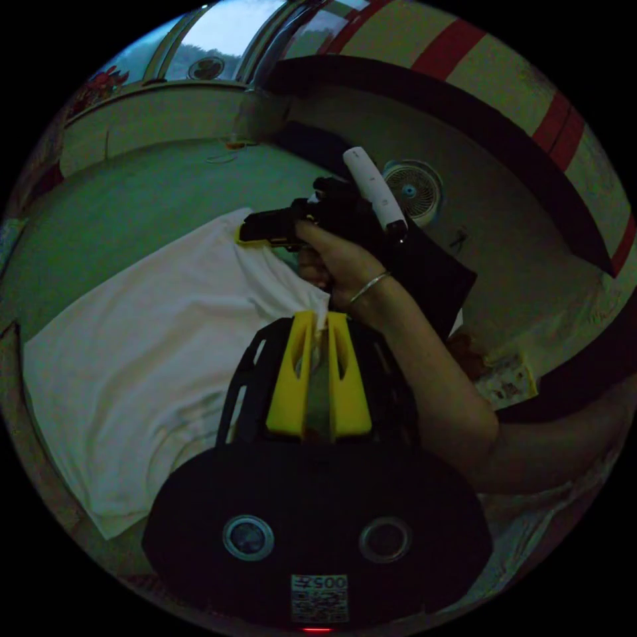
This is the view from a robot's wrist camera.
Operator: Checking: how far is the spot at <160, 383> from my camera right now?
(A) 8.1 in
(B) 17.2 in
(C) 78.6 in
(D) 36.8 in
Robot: A
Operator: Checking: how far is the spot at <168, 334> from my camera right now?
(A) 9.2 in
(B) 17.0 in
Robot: A
